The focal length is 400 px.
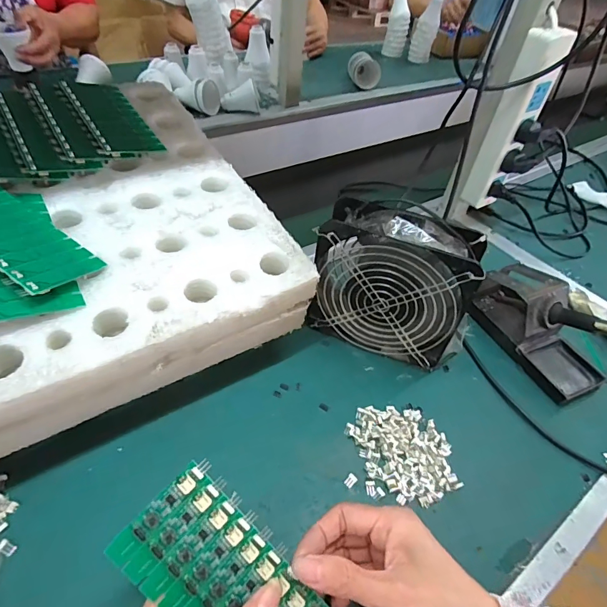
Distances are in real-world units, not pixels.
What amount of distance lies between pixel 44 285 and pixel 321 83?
1013mm

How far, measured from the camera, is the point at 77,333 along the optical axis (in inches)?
11.33

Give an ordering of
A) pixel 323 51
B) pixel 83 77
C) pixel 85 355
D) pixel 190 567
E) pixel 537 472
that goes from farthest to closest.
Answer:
pixel 323 51 > pixel 83 77 > pixel 537 472 > pixel 85 355 > pixel 190 567

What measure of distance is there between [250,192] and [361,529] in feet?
1.04

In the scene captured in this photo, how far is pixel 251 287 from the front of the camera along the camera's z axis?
33.9 centimetres

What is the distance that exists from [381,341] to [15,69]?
848 mm

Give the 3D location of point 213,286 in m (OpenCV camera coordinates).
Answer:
(-0.075, -0.014, 0.337)

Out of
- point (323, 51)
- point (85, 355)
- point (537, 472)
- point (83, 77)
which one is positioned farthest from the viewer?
point (323, 51)

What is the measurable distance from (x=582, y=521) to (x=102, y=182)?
527mm

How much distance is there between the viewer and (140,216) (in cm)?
37.0

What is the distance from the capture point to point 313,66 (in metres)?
1.21

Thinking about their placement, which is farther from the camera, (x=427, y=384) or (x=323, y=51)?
(x=323, y=51)

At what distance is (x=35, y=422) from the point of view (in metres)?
0.28

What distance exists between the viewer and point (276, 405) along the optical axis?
394mm

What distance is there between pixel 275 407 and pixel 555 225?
0.59 meters

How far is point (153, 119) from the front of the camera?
46.7 centimetres

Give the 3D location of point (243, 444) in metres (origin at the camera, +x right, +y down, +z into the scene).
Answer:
(-0.055, 0.129, 0.368)

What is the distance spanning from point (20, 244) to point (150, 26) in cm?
171.5

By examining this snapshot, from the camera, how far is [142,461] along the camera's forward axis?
35.3cm

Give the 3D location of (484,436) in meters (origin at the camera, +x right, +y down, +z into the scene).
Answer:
(0.175, 0.128, 0.389)

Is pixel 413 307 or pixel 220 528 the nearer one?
pixel 220 528

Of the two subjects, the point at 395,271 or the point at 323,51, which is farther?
the point at 323,51

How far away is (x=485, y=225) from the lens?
0.65m
